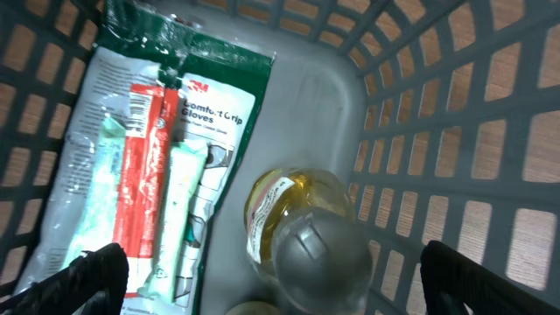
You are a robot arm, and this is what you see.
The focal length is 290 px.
Query: Which way is the basket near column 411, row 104 from the gripper, left or right?
Result: Right
Query: Looking at the wrist feed, should the fingers be moved up or down to point at the basket?
Result: Up
Query: What is the projected distance from the fingertips to the basket along the approach direction?
Result: 11.1 centimetres
